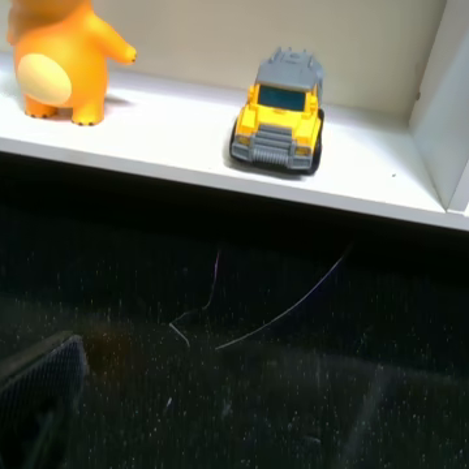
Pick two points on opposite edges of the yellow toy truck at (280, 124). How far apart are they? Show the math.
Physical span ≈ 8.5 cm
Opposite edges: (271, 167), (297, 53)
Span in pixels = √((297 - 271)² + (167 - 53)²) = 117 px
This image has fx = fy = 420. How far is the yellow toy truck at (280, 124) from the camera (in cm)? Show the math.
Distance = focal length · physical span / span in pixels = 420 · 8.5 / 117 = 30.5 cm
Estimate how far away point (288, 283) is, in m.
0.356
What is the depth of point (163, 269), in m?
0.352
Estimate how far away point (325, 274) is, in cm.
37.2
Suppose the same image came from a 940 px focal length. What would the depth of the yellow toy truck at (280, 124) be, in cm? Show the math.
Distance = focal length · physical span / span in pixels = 940 · 8.5 / 117 = 68.3 cm
